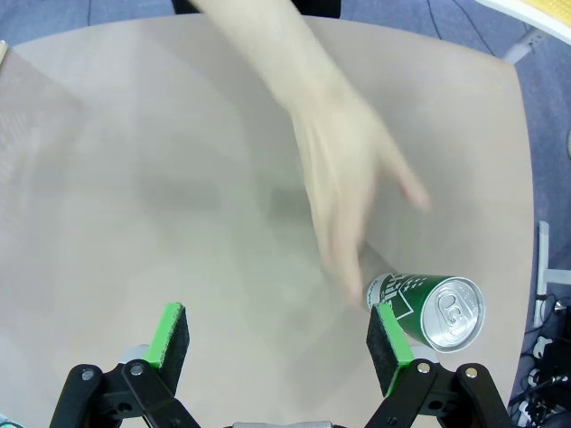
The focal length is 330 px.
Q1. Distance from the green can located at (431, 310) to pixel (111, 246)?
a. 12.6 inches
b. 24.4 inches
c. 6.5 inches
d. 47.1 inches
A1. a.

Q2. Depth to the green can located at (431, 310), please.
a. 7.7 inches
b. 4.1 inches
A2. a.

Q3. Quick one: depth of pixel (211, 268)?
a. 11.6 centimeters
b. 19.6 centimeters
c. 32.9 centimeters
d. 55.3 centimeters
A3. c.

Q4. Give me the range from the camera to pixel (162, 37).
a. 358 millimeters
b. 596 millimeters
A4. a.

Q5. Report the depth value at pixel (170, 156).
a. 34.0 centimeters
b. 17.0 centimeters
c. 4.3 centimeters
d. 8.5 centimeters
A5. a.

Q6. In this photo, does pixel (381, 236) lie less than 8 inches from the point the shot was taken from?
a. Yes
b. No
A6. b.

